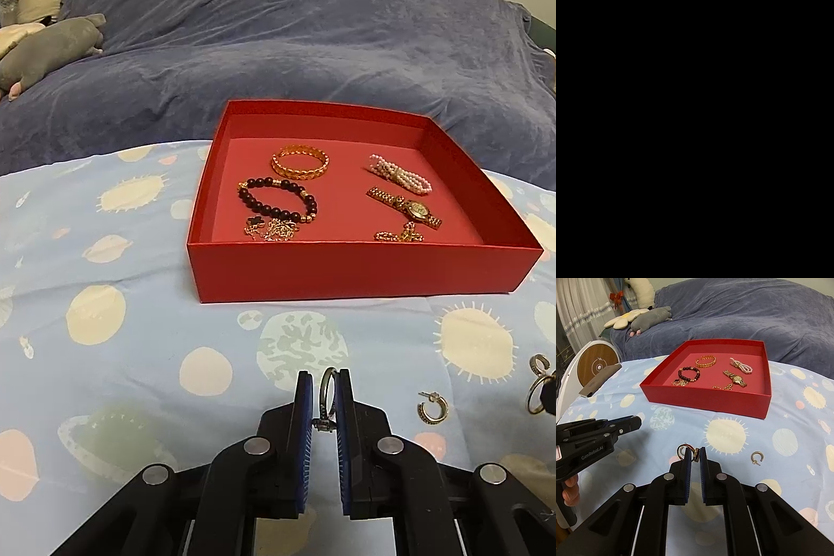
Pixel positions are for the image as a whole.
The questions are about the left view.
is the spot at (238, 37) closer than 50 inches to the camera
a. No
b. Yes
b. Yes
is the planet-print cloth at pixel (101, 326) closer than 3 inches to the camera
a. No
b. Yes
a. No
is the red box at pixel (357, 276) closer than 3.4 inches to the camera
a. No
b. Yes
a. No
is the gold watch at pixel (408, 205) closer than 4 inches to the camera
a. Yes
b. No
b. No
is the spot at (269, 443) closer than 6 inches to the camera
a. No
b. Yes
b. Yes
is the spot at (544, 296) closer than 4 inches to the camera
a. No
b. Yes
a. No
